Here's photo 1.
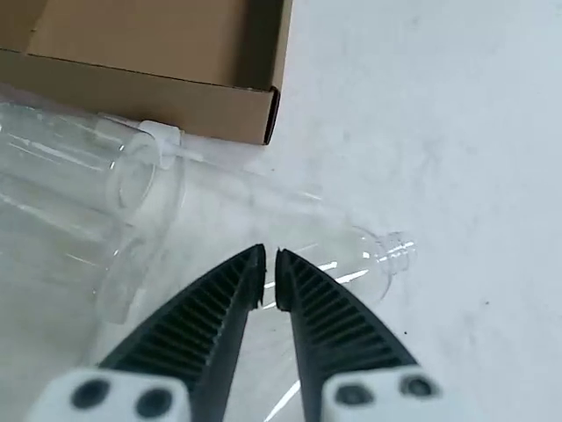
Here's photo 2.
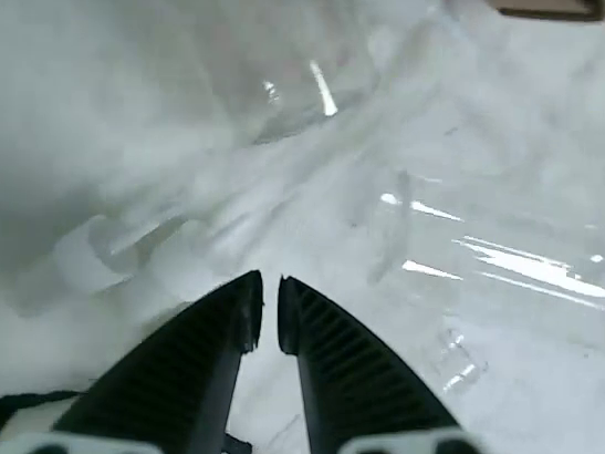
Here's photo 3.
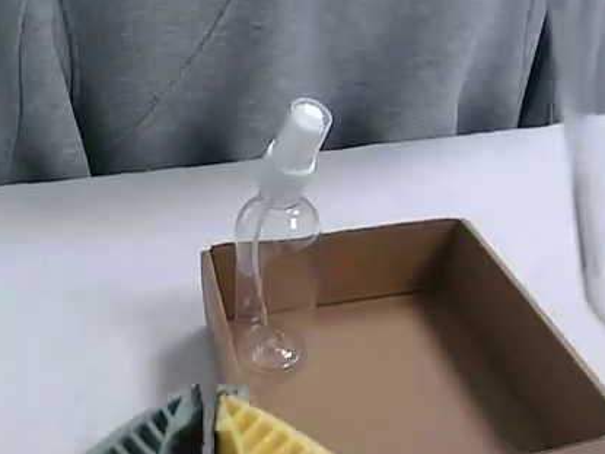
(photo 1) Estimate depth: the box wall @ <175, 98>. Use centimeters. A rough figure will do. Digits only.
21
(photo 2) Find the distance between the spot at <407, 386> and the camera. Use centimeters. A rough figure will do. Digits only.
10
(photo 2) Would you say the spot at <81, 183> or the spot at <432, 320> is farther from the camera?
spot at <432, 320>
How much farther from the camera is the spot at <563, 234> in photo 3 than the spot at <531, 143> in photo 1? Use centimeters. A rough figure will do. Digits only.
23
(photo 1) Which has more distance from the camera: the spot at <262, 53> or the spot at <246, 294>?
spot at <262, 53>
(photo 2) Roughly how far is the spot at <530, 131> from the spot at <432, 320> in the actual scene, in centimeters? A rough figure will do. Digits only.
8
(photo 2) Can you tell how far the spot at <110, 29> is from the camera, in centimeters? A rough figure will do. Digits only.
15
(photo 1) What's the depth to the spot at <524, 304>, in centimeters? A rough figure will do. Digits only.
23
